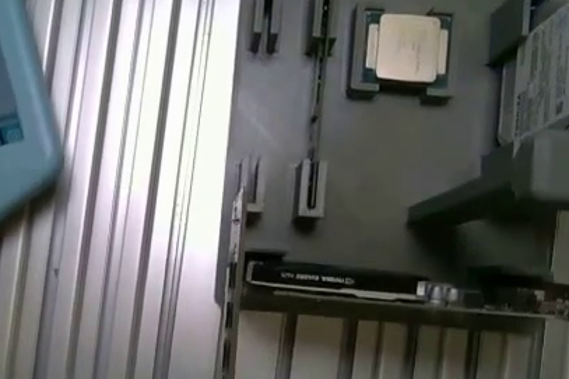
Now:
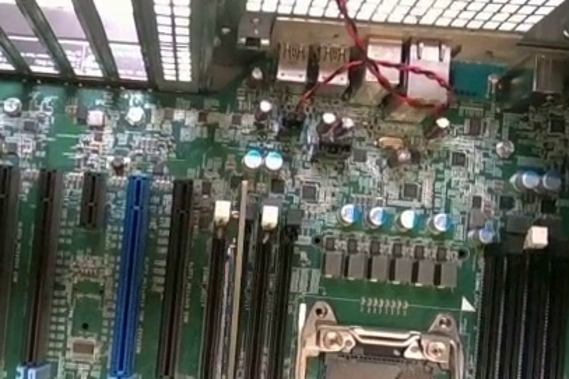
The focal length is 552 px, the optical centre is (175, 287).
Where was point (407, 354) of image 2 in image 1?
out of view
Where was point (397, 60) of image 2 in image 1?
out of view
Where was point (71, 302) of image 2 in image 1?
out of view
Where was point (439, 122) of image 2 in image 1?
out of view
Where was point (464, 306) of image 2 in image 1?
out of view
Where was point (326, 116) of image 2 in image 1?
out of view
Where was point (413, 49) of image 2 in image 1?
out of view
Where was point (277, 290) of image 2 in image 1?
out of view
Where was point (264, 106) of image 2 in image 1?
out of view
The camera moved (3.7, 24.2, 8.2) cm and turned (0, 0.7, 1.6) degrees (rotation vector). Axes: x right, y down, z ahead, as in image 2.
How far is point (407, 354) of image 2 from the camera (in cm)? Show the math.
Match in image 1: out of view, so can't triangulate
Estimated depth: about 24.8 cm
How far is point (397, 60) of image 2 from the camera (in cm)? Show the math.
Match in image 1: out of view, so can't triangulate
Estimated depth: about 22.5 cm
